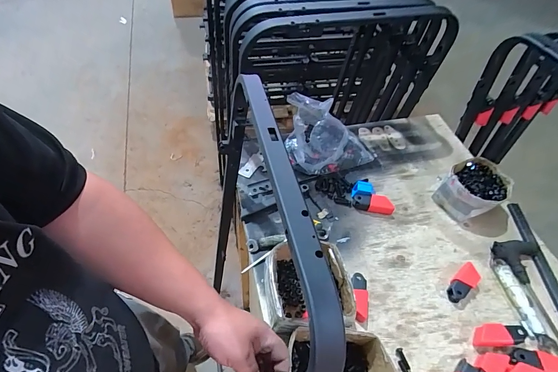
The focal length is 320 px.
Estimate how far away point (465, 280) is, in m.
0.60
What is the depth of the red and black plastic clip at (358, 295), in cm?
60.1
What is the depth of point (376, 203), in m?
0.72
